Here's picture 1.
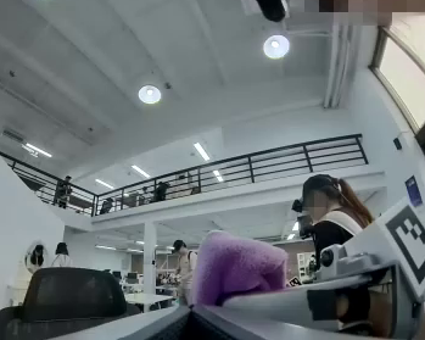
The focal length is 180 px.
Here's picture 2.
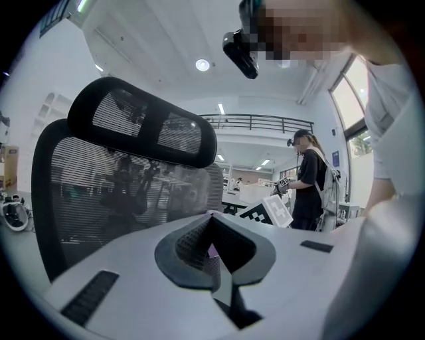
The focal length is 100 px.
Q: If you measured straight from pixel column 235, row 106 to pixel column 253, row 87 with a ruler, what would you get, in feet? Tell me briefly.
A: Looks like 4.2 feet.
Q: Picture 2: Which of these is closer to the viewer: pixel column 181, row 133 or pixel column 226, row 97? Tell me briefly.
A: pixel column 181, row 133
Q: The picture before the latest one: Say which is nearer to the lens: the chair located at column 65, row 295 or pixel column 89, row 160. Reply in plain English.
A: The chair located at column 65, row 295, by the look of it.
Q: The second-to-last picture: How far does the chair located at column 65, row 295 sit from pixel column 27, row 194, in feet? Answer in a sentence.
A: It comes to 10.7 feet.
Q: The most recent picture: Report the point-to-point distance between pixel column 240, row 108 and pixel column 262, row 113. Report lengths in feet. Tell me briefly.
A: About 3.4 feet, straight-line.
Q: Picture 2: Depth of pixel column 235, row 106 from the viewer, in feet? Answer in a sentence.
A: I'd say 14.4 feet.
